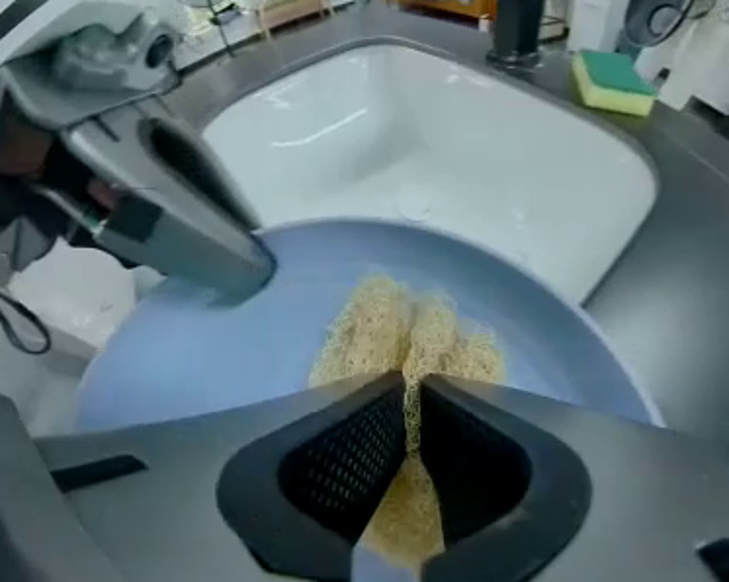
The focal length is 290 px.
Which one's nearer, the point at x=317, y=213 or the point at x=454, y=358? The point at x=454, y=358
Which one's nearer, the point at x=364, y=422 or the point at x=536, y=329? The point at x=364, y=422
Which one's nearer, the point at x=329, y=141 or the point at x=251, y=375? The point at x=251, y=375
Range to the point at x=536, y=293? 4.4 inches
